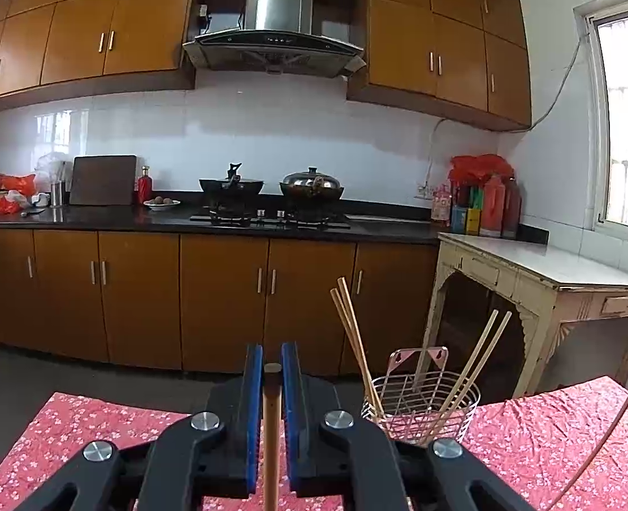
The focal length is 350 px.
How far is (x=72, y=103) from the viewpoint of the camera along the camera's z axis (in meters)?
1.624

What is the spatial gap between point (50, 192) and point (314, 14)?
193.9 centimetres

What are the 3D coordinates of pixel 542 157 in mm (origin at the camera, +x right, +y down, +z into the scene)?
(1393, -590, 1718)

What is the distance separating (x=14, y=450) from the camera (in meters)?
0.275

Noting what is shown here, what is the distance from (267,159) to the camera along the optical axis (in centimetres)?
192.2

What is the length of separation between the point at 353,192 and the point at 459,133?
0.864m

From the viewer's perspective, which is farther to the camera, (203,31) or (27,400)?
(203,31)

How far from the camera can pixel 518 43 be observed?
5.392ft

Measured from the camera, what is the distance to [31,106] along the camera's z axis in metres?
1.557

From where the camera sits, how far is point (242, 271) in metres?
1.455

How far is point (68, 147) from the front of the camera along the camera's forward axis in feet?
5.509

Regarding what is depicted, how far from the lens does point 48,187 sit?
161.9 centimetres

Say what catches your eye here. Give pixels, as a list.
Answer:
- slim wooden chopstick (271, 491)
- red floral tablecloth (76, 440)
- round wire utensil basket (421, 409)

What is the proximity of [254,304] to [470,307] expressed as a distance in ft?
3.509

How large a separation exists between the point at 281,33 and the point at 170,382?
171.3 centimetres

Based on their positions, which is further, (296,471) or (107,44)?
(107,44)

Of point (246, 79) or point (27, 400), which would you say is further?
point (246, 79)

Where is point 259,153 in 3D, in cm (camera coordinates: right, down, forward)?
(-30.2, -57.8, 190.5)
